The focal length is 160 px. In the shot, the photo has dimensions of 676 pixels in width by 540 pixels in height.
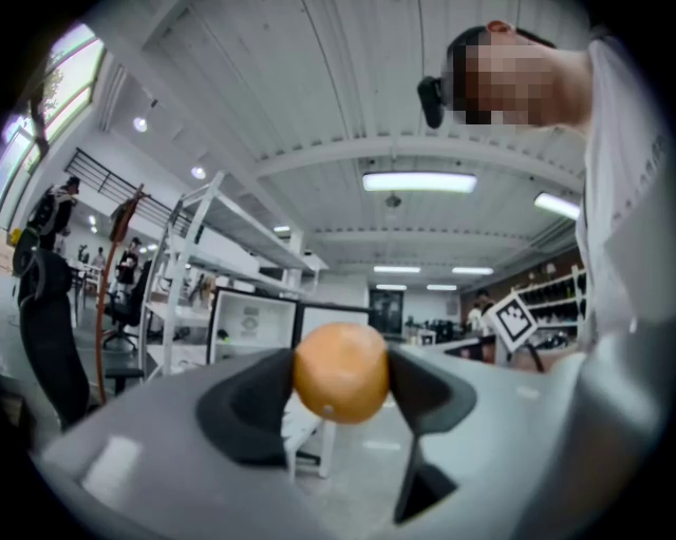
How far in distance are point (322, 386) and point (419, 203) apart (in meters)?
2.64

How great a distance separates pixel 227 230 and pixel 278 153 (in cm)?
108.4

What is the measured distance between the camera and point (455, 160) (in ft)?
4.36

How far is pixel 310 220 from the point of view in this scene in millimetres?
3010

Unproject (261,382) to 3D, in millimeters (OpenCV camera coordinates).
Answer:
(-35, 51, 59)

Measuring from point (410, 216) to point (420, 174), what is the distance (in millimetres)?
1296

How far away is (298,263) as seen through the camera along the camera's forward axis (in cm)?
224.3

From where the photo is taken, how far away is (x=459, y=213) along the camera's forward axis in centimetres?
216.9

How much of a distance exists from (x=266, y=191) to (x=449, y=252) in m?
4.12

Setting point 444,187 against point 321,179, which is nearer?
point 444,187

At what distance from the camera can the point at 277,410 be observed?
66 millimetres

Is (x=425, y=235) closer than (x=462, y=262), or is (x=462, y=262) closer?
(x=425, y=235)

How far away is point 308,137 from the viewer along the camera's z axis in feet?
4.55

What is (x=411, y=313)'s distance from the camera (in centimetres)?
527.6

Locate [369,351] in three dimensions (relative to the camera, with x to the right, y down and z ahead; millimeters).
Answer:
(18, 48, 87)

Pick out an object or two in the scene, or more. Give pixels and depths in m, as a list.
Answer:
- orange (340,371): 0.076 m

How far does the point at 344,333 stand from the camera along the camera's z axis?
0.09m
